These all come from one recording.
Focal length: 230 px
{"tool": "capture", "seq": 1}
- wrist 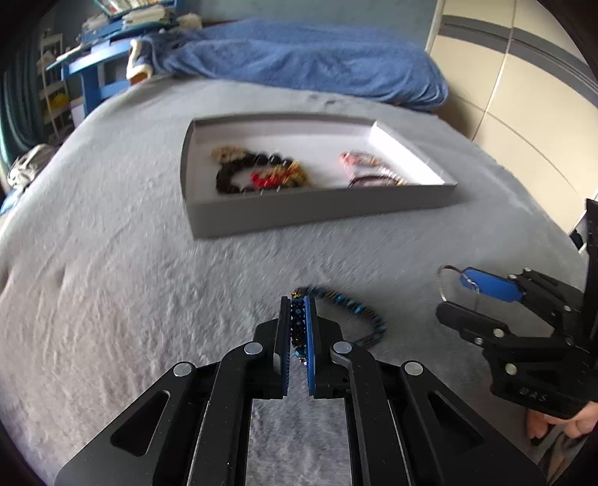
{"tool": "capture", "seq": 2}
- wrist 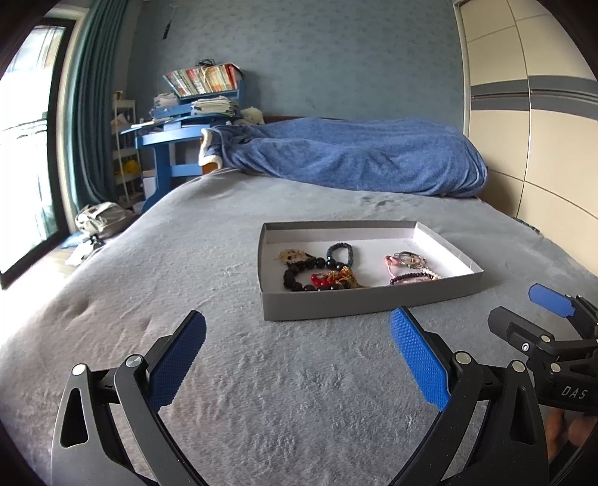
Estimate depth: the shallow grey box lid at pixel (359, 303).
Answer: About 219 mm.
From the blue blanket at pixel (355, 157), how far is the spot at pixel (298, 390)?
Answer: About 955 mm.
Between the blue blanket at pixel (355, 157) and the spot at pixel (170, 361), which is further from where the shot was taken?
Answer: The blue blanket at pixel (355, 157).
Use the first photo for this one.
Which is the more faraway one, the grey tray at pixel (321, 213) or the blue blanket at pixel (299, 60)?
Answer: The blue blanket.
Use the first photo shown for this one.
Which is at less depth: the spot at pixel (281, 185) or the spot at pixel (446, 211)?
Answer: The spot at pixel (281, 185).
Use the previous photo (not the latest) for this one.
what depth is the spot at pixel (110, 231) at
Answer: About 148 mm.
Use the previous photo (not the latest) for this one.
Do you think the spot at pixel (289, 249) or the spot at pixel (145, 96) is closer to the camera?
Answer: The spot at pixel (289, 249).
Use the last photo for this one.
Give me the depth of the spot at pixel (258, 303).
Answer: About 245 mm.
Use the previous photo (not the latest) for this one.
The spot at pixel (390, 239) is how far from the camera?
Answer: About 192 mm.
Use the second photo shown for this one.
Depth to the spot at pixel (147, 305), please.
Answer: About 219 mm.
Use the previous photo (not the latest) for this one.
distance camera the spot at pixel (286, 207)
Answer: About 163 mm.
